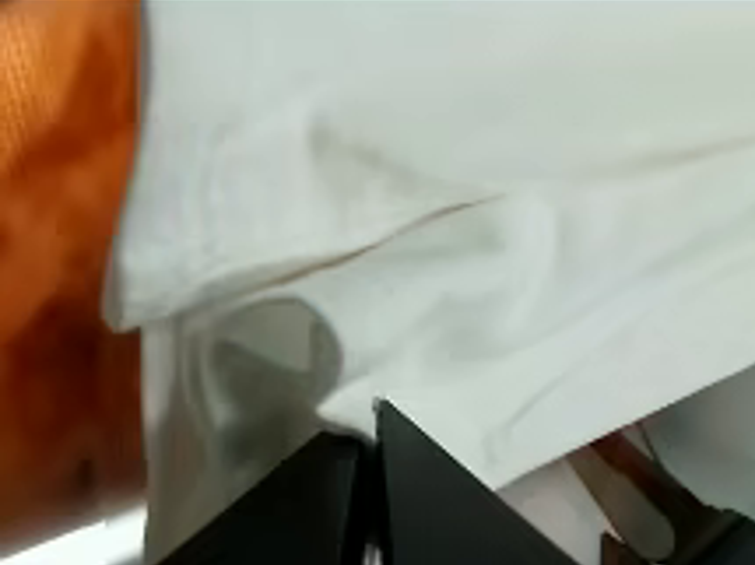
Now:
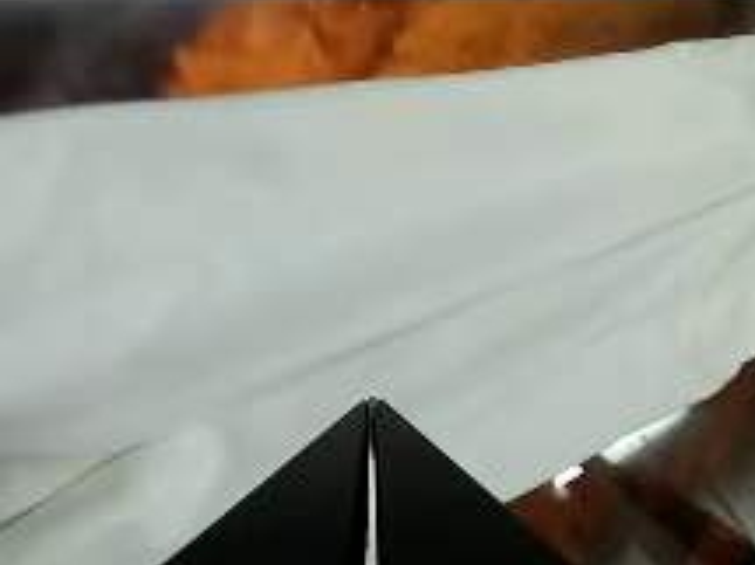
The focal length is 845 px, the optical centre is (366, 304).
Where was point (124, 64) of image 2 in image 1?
out of view
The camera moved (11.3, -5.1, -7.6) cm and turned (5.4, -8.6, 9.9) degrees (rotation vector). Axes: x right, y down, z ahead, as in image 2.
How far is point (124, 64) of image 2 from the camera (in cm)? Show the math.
In image 1: out of view, so can't triangulate
Estimated depth ≈ 23.9 cm
